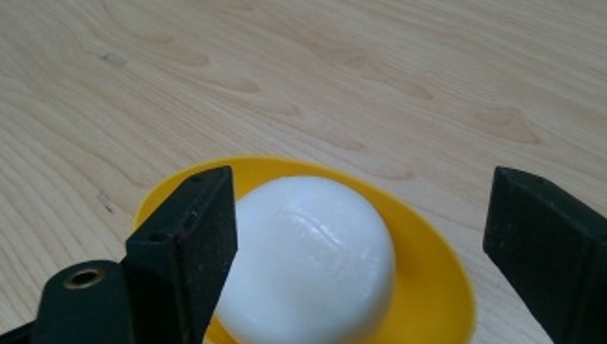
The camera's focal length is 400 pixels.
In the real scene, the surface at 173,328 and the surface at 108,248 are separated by 165 millimetres, point to point.
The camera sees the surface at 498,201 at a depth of 94 millimetres.
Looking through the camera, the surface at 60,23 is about 340 millimetres away.
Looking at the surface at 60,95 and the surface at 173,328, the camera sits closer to the surface at 173,328.
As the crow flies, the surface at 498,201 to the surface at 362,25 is 234 millimetres.
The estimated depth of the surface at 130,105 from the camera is 276 millimetres.
